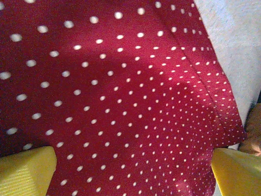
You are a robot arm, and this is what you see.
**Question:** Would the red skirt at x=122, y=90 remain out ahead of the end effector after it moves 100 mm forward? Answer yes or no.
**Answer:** No.

